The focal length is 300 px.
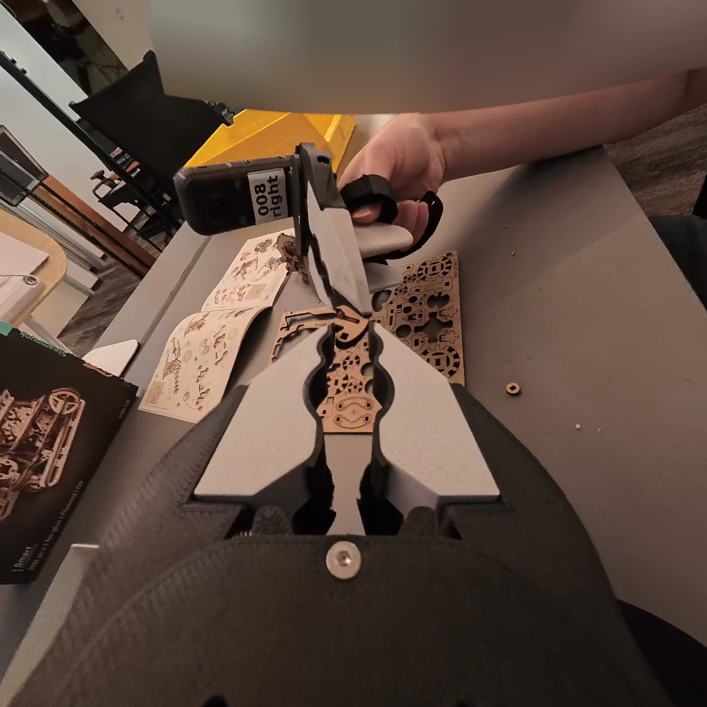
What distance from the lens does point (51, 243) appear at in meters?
0.380

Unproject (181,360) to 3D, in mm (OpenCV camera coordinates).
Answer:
(-204, 9, 353)

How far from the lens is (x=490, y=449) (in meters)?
0.074

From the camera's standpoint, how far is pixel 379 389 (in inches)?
4.19

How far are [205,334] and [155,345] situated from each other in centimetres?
13.8

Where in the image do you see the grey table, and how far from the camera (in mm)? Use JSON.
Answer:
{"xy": [573, 306], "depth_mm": 197}

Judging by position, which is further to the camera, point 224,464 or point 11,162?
point 11,162

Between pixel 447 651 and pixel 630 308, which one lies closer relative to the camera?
pixel 447 651

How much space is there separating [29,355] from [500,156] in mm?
474

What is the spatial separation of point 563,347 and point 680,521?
0.314 ft

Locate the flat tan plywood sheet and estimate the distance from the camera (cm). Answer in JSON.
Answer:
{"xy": [432, 324], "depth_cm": 23.8}

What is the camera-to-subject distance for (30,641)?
20.1cm

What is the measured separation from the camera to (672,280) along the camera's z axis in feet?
0.586

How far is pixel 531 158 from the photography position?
263 millimetres

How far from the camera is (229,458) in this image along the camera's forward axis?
2.83 inches

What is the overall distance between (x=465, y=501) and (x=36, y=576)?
0.420 m

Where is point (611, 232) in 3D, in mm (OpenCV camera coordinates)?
(185, -87, 213)

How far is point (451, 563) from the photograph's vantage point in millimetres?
49

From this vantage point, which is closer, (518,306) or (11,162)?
(518,306)
